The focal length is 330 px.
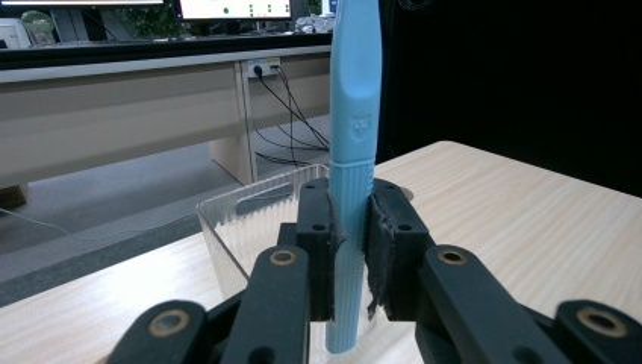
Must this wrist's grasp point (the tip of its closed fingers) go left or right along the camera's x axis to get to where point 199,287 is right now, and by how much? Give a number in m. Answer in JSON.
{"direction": "left", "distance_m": 0.124}

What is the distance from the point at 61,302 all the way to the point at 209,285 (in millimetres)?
128

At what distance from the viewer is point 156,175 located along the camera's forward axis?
2009 mm

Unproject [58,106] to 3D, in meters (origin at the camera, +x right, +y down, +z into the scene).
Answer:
(-0.905, -0.260, 1.122)

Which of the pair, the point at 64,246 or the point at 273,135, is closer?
the point at 64,246

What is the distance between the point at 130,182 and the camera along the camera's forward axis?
191.8 cm

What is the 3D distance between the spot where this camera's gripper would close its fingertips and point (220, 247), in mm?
116

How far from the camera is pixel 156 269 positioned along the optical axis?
32.8 centimetres

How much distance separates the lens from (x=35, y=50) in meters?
0.752

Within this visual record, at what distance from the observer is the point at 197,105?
144.6cm

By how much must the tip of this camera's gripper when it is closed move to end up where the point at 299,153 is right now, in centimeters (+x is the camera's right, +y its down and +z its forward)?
(-14.2, -17.8, 186.6)

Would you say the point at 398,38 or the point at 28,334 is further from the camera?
the point at 398,38

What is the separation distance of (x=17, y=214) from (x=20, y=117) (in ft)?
2.750

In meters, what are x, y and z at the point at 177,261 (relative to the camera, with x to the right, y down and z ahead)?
(-0.148, 0.082, 0.339)

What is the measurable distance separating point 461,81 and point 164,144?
3.955 ft

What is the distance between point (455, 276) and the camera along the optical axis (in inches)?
2.41

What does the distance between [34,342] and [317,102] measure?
5.709 feet

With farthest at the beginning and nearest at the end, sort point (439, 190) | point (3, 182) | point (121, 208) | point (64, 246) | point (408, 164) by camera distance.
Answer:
1. point (121, 208)
2. point (64, 246)
3. point (3, 182)
4. point (408, 164)
5. point (439, 190)

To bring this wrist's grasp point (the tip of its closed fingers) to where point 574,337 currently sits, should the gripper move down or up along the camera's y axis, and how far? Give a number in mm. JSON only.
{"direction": "down", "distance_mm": 17}

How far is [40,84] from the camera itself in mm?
1077

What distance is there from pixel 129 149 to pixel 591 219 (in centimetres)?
144.4

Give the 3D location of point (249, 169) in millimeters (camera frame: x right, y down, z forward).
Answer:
(-387, -71, 1767)

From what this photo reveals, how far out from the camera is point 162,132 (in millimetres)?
1378

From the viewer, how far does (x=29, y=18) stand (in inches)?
48.83

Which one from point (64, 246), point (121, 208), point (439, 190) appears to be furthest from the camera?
point (121, 208)

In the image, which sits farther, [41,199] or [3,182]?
[41,199]

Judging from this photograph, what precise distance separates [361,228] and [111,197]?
203.0 cm
